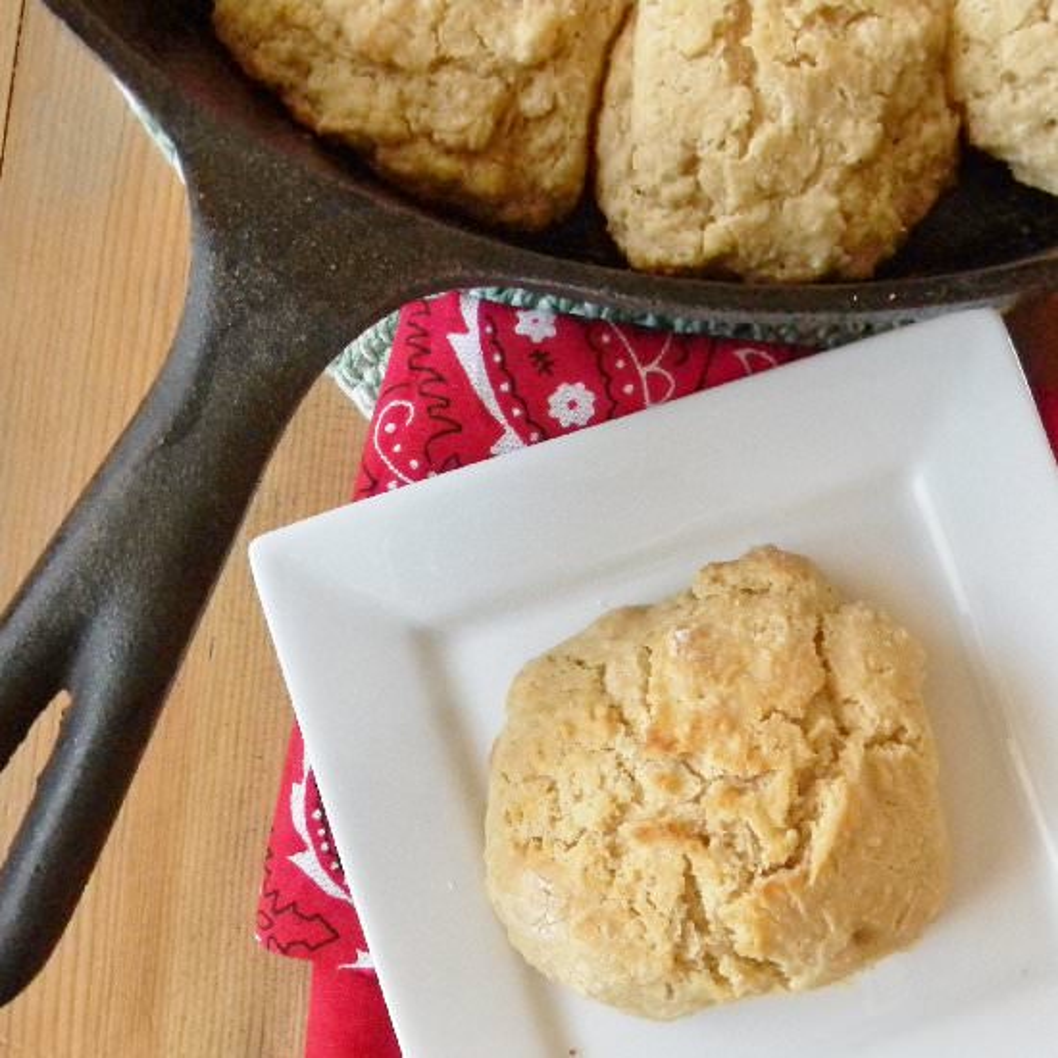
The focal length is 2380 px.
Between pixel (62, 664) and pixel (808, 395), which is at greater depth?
Pixel (808, 395).

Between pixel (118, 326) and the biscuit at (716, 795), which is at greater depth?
Pixel (118, 326).

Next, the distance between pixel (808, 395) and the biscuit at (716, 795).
7.0cm.

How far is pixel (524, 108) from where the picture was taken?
37.2cm.

